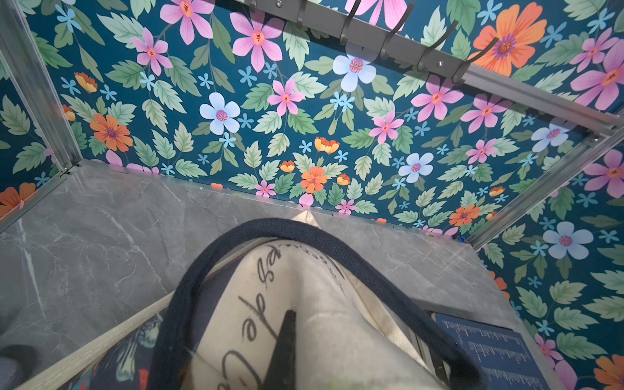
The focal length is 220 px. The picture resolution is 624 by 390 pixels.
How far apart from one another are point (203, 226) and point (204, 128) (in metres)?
0.212

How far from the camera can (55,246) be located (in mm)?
380

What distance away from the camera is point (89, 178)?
498 millimetres

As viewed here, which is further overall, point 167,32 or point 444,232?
point 444,232

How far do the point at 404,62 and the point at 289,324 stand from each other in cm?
45.5

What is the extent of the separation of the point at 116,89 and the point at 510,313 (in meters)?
1.050

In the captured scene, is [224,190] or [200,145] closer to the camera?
[200,145]

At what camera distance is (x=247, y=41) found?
409 mm

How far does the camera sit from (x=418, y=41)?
39.4 cm

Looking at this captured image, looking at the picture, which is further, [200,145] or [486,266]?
[486,266]

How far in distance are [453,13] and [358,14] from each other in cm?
16.2

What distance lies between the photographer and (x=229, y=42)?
0.409 meters

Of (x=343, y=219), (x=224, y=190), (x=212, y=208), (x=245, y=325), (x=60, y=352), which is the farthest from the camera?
(x=343, y=219)

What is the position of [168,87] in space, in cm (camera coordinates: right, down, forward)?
(-27.8, -21.5, 45.6)

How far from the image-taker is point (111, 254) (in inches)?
15.60

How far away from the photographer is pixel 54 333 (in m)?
0.303

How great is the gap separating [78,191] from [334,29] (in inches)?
23.69

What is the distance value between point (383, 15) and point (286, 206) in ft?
1.434

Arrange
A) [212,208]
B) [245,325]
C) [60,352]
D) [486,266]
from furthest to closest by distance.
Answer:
[486,266]
[212,208]
[60,352]
[245,325]

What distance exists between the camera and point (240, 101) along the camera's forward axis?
475 millimetres

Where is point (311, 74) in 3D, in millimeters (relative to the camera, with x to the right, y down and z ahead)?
(19, -234, 444)

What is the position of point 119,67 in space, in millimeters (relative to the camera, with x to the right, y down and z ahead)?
(-359, -241, 430)

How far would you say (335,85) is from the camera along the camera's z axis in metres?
0.458
